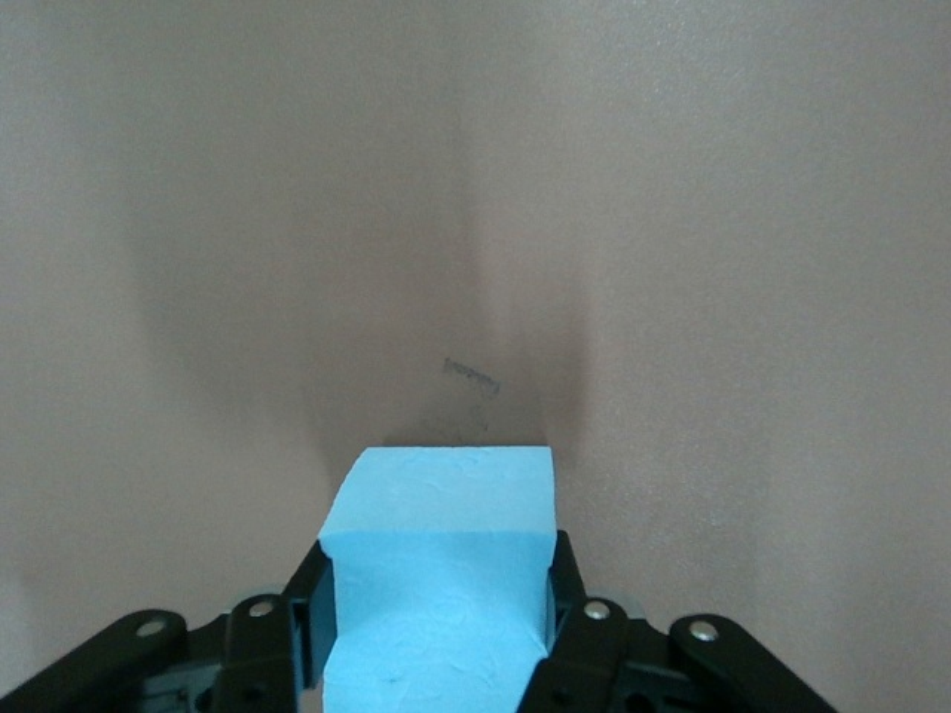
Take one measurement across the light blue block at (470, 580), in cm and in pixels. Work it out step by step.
Physical span ≈ 4.9 cm
Edge pixels: (336, 580), (546, 580)
Span in pixels = 546 − 336 = 210 px
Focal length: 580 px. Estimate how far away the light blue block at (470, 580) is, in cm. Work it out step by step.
Depth = focal length × physical span ÷ span in pixels = 580 × 4.9 ÷ 210 = 13.5 cm
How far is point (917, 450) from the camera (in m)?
0.180
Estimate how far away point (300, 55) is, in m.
0.180
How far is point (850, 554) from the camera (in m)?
0.186
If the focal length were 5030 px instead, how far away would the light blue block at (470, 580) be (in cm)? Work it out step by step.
Depth = focal length × physical span ÷ span in pixels = 5030 × 4.9 ÷ 210 = 117.4 cm
